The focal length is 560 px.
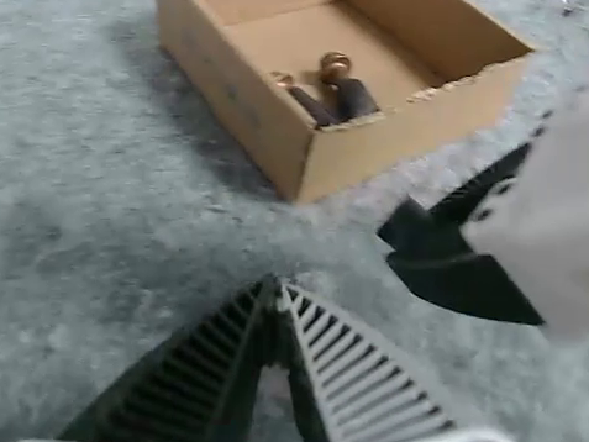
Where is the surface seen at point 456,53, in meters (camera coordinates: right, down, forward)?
(0.098, -0.101, 0.331)

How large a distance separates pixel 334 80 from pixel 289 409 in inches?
7.35

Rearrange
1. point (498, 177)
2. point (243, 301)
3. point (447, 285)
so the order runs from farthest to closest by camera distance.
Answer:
point (498, 177)
point (447, 285)
point (243, 301)

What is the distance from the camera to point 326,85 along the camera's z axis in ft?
1.052

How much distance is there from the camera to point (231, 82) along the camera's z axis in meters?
0.264

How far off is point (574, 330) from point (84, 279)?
0.561 feet

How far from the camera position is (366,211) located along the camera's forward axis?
0.259 metres

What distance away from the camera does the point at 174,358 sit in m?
0.101

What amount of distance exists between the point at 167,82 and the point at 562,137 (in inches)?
9.36

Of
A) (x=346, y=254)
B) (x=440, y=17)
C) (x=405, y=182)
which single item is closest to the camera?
(x=346, y=254)

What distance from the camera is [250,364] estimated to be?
108 millimetres

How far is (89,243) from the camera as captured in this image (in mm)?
229

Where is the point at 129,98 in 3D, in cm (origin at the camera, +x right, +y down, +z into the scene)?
(-8.7, -6.5, 29.5)

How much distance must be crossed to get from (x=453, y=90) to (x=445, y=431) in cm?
20.6

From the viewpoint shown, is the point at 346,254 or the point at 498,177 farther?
the point at 346,254

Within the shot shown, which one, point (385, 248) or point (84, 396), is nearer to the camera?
point (84, 396)

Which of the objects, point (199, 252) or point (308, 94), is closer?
point (199, 252)

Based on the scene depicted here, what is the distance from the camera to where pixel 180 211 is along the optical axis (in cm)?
24.6

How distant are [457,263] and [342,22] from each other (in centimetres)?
27.1

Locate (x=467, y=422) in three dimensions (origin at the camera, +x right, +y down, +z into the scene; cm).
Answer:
(2.5, 2.9, 8.0)

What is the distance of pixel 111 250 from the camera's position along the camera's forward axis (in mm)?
228

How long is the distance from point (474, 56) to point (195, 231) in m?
0.197

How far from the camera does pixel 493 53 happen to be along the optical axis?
31.1 centimetres
